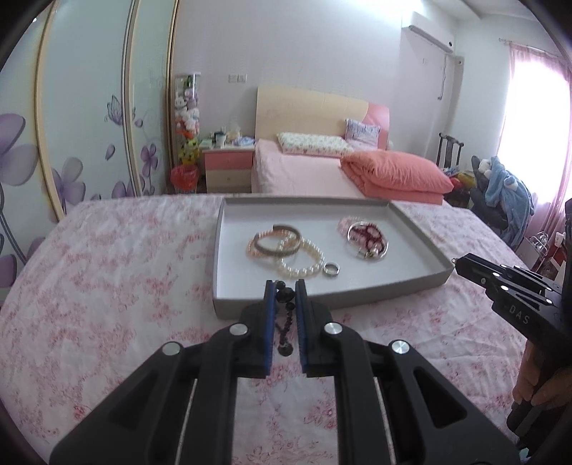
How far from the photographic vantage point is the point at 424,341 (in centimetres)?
19.3

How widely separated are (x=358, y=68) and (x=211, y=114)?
1614 millimetres

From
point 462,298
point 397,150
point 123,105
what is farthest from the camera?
point 397,150

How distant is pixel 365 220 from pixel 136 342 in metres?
0.40

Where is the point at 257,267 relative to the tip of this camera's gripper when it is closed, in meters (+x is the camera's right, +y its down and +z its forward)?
(-0.035, 0.008, 0.143)

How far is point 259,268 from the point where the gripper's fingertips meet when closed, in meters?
0.14

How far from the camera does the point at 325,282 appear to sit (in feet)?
0.87

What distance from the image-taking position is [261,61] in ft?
5.34

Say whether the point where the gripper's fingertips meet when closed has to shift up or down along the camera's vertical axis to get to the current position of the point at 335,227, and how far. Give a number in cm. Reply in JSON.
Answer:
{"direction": "up", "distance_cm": 4.5}

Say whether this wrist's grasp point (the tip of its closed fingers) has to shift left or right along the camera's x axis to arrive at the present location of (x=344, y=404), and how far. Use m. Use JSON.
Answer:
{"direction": "right", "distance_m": 0.017}

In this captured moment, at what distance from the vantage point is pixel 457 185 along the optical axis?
176.3 centimetres

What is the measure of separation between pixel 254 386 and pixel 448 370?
0.688 ft

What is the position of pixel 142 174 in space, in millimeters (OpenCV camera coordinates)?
(-1076, -449, 1364)

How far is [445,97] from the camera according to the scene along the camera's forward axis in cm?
199.0

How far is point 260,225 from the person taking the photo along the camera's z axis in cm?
34.9

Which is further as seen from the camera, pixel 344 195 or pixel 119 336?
pixel 344 195

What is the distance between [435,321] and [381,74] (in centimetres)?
263.3

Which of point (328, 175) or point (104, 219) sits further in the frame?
point (328, 175)

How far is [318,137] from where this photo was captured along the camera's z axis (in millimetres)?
1964

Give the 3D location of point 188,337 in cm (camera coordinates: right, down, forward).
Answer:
(-9.5, 10.2, 18.3)

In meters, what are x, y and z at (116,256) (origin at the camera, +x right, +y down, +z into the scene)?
(-0.250, 0.034, 0.253)

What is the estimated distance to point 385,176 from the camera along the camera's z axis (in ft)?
3.73

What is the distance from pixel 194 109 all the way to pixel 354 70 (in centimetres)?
168.2

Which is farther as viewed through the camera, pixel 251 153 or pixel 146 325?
pixel 251 153

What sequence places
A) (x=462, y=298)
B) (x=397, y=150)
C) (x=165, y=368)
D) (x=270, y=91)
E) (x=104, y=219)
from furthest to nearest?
(x=397, y=150)
(x=270, y=91)
(x=104, y=219)
(x=462, y=298)
(x=165, y=368)

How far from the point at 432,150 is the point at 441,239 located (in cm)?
297.0

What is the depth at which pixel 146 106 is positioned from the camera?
48.40 inches
